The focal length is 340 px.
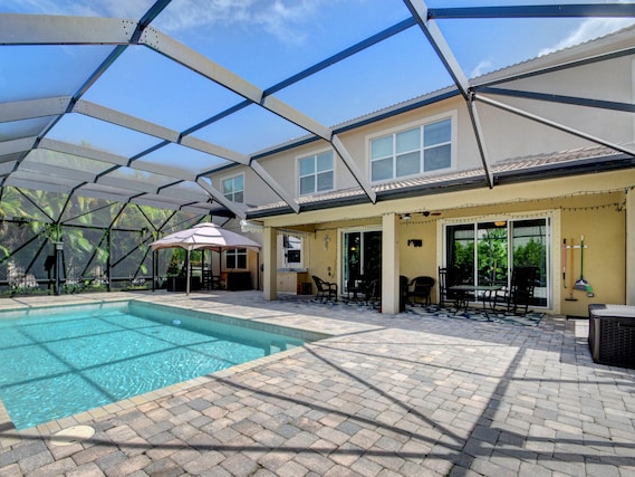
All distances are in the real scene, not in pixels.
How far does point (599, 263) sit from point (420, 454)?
28.2 feet

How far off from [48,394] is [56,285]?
38.5 ft

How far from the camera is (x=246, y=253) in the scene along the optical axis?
56.8 feet

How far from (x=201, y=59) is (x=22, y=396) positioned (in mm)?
5396

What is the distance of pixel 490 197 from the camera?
794 centimetres

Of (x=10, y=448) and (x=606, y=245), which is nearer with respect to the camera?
(x=10, y=448)

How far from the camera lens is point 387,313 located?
908 centimetres

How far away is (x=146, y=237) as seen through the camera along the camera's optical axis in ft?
56.0

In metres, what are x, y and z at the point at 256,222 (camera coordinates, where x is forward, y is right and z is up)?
(12.62, -2.31, 0.58)

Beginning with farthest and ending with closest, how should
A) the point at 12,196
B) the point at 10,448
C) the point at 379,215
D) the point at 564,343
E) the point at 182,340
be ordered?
the point at 12,196 > the point at 379,215 > the point at 182,340 > the point at 564,343 > the point at 10,448

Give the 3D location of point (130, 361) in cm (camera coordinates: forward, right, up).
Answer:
(622, -350, -229)

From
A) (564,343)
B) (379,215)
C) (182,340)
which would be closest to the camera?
(564,343)

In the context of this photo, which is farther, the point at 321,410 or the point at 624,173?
the point at 624,173

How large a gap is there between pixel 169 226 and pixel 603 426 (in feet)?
58.9

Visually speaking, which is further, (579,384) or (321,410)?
(579,384)

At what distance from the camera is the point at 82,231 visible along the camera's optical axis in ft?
49.5

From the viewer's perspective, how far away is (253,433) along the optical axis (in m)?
2.82

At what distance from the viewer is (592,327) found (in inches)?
214

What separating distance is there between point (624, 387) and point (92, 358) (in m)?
8.23

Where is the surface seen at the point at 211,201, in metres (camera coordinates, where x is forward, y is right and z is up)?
(14.83, -4.69, 1.62)

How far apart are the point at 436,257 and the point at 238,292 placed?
881cm

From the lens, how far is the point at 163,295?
13.8m

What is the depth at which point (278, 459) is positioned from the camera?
2.48m
